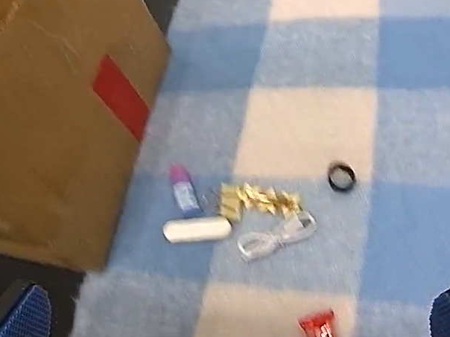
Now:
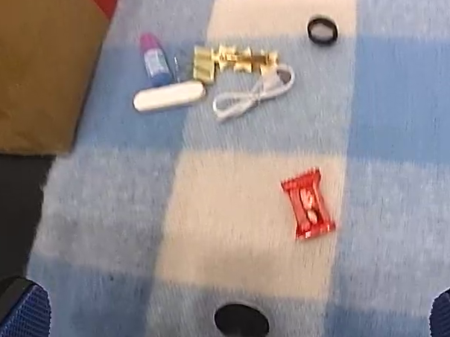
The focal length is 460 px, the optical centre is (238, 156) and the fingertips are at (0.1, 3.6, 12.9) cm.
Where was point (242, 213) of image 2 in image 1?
out of view
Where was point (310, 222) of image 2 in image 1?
out of view
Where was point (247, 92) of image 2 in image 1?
[270, 233]
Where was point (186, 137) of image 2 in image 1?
[213, 270]
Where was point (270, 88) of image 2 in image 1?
[291, 231]
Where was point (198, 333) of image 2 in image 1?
out of view
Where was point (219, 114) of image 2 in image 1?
[244, 253]
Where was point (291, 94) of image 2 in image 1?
[311, 238]
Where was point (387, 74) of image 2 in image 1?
[398, 221]
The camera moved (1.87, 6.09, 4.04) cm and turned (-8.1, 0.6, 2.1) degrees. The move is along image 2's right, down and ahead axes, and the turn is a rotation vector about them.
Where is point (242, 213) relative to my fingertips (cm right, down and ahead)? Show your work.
Same point in image 1: out of view, so can't triangulate
Depth by eye ≈ 33.7 cm
Right of the camera = (x − centre x) × depth ÷ focal length = (242 − 238) × 33.7 ÷ 460 = 0.3 cm
Down from the camera = (y − centre y) × depth ÷ focal length = (213 − 156) × 33.7 ÷ 460 = 4.2 cm
From the fingertips = (right, down, depth) − fingertips = (0.3, 4.2, 33.7) − (0.1, 3.6, 12.9) = (0.2, 0.6, 20.8) cm
Between the fingers? no
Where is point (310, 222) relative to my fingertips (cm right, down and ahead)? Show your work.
Same point in image 1: out of view, so can't triangulate
Depth by eye ≈ 31.0 cm
Right of the camera ≈ 5.0 cm
Down from the camera ≈ 4.6 cm
From the fingertips = (right, down, depth) − fingertips = (5.0, 4.6, 31.0) − (0.1, 3.6, 12.9) = (4.9, 1.0, 18.1) cm
Between the fingers? no
